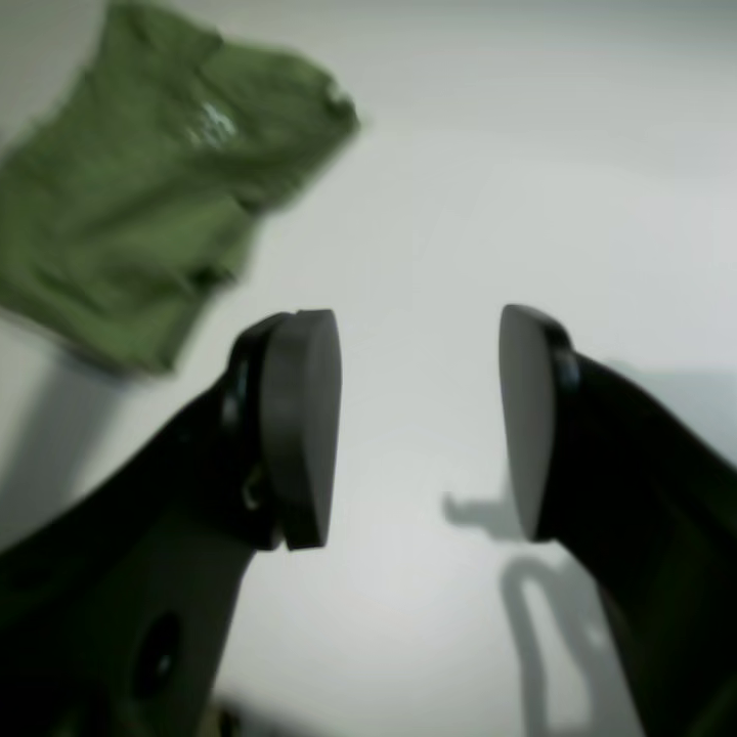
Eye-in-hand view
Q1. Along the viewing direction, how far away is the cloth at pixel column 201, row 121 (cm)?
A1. 34.9

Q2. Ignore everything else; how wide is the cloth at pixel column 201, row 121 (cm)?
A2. 21.5

